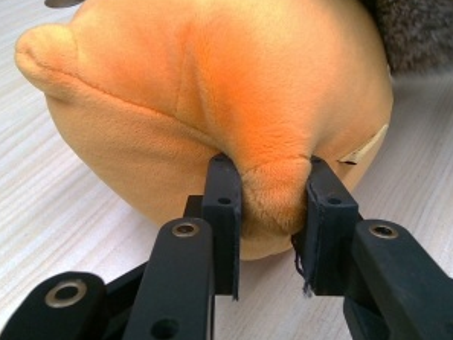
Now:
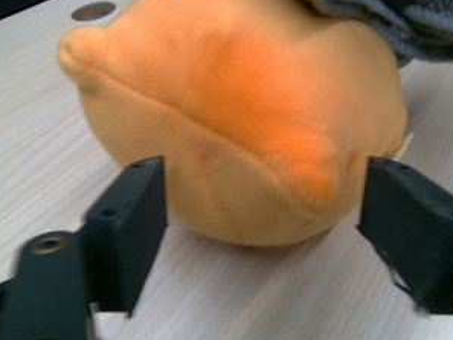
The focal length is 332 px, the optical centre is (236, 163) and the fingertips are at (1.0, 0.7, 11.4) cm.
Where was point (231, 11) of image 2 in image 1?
out of view
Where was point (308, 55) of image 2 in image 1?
[292, 44]
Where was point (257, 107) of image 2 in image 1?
[240, 112]
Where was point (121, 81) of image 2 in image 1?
[97, 88]
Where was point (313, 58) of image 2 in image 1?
[297, 48]
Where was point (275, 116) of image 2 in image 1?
[258, 122]
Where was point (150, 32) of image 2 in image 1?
[121, 29]
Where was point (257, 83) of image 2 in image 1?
[239, 83]
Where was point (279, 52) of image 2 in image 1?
[261, 43]
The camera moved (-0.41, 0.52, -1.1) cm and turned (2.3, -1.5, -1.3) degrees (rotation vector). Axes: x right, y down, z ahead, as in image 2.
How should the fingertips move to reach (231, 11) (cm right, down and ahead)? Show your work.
In image 1: out of view, so can't triangulate
Depth: about 10.6 cm
Right of the camera = (x - centre x) * depth / focal length = (231 - 236) * 10.6 / 332 = -0.2 cm
Down from the camera = (y - centre y) * depth / focal length = (11 - 163) * 10.6 / 332 = -4.9 cm
Offset = (right, down, depth) - fingertips = (-0.2, -4.9, 10.6) - (1.0, 0.7, 11.4) = (-1.2, -5.6, -0.8) cm
Would closing now pinch that exact spot? no
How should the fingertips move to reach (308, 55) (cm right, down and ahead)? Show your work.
In image 1: (292, 44)
Lens distortion: small
With the camera's turn undone = (292, 44) rotated by (-2.3, 1.5, 1.3) degrees = (303, 60)
Disparity in x = 303 - 308 = -5 px, too small to triangulate
Depth: about 10.4 cm
Right of the camera = (x - centre x) * depth / focal length = (308 - 236) * 10.4 / 332 = 2.3 cm
Down from the camera = (y - centre y) * depth / focal length = (55 - 163) * 10.4 / 332 = -3.4 cm
Offset = (right, down, depth) - fingertips = (2.3, -3.4, 10.4) - (1.0, 0.7, 11.4) = (1.3, -4.1, -1.0) cm
Would closing now pinch that exact spot? no
